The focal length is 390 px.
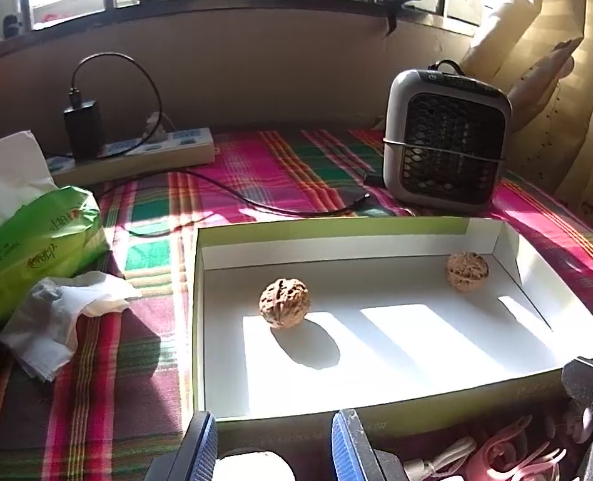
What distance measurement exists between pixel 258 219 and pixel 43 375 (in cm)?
21.0

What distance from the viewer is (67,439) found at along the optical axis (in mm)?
148

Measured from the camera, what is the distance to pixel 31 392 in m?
0.168

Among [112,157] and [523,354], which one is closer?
[523,354]

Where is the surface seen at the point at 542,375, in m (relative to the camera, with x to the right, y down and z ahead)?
(0.122, 0.058, 0.153)

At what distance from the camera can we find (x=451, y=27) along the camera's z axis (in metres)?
0.608

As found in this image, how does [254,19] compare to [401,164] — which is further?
[254,19]

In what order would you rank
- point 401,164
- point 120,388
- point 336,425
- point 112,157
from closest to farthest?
point 336,425
point 120,388
point 401,164
point 112,157

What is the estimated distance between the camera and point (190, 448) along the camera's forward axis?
8.8cm

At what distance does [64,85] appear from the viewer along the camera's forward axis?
48.8 cm

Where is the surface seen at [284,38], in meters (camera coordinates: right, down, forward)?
(-0.014, -0.327, 0.557)

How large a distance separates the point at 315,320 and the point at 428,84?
0.760 ft

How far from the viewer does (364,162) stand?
1.538 feet

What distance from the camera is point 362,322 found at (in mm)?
226

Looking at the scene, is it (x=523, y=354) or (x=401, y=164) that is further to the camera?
(x=401, y=164)

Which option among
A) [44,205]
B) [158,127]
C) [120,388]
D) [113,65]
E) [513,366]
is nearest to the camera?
[120,388]

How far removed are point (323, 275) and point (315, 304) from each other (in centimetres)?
3.0

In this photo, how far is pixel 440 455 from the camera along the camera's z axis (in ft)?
0.472

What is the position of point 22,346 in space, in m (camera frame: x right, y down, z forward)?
(-0.168, 0.057, 0.187)

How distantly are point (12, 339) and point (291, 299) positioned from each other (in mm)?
178

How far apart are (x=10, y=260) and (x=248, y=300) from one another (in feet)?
0.559

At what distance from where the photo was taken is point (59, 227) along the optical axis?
250mm

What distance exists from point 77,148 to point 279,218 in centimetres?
27.1
